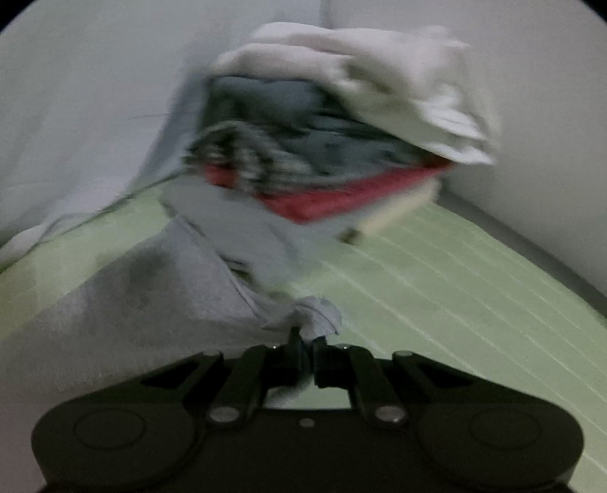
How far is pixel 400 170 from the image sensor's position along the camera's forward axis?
0.262m

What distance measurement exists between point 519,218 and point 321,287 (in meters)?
0.316

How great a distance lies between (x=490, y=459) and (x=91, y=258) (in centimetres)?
33.4

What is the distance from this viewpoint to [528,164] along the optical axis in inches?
10.72

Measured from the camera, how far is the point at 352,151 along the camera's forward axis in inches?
8.06

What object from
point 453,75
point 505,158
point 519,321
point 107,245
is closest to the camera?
point 453,75

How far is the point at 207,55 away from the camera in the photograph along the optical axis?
0.281 m

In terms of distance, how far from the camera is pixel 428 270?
0.829 feet

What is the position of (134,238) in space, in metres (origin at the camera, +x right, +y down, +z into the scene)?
(-0.190, -0.027, 0.262)

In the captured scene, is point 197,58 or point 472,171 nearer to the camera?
point 197,58

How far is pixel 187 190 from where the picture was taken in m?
0.284

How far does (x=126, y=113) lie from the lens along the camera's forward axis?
0.253m

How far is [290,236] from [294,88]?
118 mm

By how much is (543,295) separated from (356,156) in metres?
0.261

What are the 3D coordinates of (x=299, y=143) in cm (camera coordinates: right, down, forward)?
(-0.6, -8.9, 19.5)

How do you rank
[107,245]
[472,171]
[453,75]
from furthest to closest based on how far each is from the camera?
[472,171] > [107,245] > [453,75]

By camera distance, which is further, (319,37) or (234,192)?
(234,192)

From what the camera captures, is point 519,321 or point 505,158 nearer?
point 519,321

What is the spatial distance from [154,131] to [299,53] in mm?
221

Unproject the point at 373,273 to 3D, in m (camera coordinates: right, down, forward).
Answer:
(0.058, 0.010, 0.244)

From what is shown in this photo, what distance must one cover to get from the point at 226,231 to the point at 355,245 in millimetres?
123

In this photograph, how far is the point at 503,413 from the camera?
4.6 cm

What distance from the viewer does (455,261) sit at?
0.877 ft
